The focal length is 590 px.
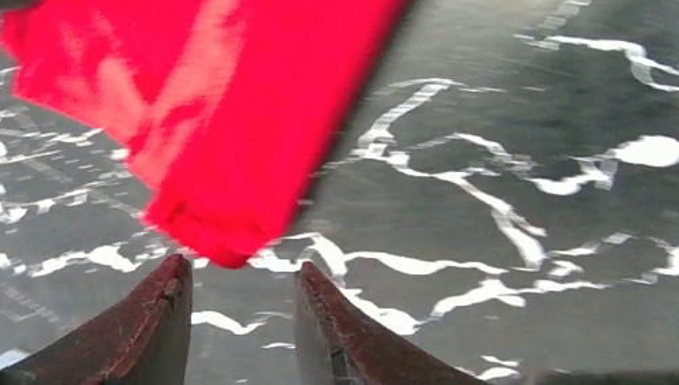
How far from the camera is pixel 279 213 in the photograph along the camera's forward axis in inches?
9.21

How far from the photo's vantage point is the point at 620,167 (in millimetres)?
183

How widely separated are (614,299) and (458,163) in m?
0.064

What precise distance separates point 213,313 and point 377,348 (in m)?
0.214

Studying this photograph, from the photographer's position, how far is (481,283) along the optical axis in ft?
0.711

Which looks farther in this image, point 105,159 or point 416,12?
point 105,159

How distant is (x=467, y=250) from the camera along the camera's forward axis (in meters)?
0.215

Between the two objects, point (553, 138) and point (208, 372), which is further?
point (208, 372)

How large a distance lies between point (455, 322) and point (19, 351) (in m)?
0.338

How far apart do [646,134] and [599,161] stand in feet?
0.046

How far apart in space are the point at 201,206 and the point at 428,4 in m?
0.116

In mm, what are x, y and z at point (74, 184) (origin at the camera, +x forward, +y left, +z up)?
(303, 144, 4)

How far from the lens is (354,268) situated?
0.239 m

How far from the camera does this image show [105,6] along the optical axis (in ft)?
0.770

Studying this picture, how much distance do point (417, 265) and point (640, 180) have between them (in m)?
0.078

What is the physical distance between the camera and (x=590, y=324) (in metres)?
0.205

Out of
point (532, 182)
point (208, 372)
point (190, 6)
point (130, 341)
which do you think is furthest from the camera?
point (208, 372)

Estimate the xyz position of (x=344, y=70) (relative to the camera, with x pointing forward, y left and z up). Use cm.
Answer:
(20.2, -0.1, 4.1)

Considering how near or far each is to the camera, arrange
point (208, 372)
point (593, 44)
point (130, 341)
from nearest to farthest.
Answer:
point (130, 341), point (593, 44), point (208, 372)

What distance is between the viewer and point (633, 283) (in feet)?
0.635

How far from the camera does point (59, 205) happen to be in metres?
0.316

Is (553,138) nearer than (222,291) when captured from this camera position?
Yes

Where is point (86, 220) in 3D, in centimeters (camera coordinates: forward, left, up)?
(31.0, 14.0, -1.5)
